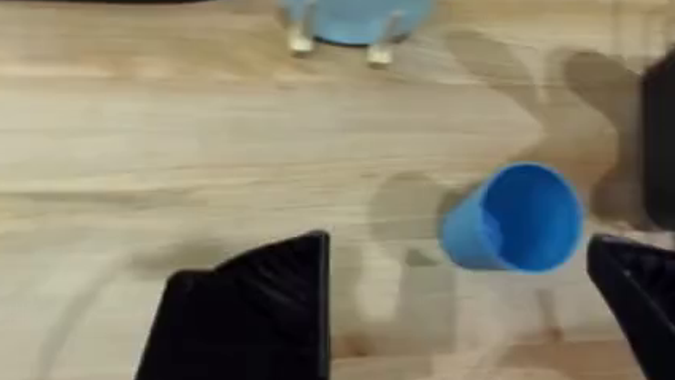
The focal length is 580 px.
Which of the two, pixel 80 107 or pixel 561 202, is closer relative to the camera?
pixel 561 202

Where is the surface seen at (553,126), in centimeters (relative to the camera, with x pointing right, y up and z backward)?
(19.4, 5.7, -52.5)

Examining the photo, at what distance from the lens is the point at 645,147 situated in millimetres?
497

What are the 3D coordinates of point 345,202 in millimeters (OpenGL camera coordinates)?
(7, -11, -477)

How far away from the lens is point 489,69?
20.71 inches

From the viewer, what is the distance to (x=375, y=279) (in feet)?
1.53

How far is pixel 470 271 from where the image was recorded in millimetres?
483

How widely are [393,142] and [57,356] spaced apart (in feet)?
1.01

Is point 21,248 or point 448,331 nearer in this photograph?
point 21,248

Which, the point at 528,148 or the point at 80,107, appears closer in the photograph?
the point at 80,107

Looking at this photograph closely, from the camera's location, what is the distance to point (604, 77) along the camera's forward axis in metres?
0.55

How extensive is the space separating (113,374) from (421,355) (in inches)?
9.28

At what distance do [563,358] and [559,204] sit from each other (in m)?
0.15

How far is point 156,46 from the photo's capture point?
478mm

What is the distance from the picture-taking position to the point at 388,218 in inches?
18.90

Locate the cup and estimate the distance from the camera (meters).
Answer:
[513, 218], 0.462 meters

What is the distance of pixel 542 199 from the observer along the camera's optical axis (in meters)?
0.42

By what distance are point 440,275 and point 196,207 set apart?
20.6 centimetres
